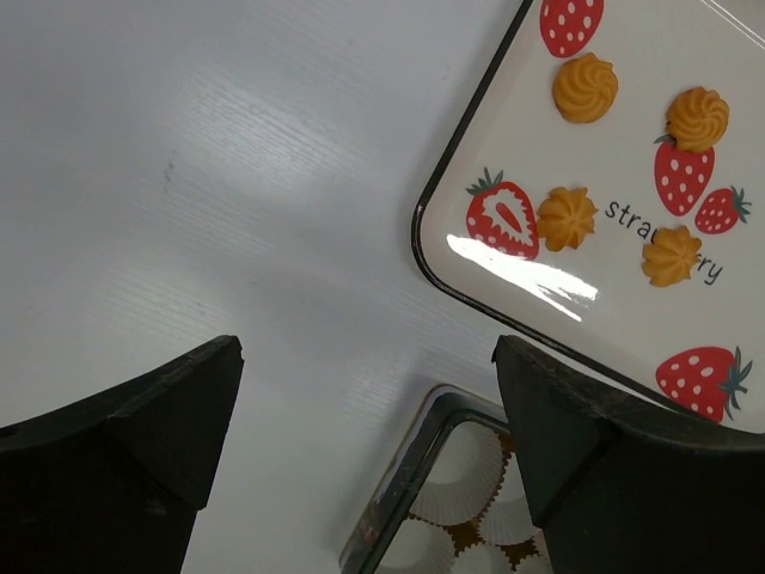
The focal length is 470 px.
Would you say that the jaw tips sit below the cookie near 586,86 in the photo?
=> yes
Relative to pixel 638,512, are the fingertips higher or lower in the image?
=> higher
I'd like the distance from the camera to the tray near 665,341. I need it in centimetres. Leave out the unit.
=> 34.9
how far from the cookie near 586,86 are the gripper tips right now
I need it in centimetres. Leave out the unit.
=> 24.3
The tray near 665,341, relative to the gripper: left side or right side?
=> right
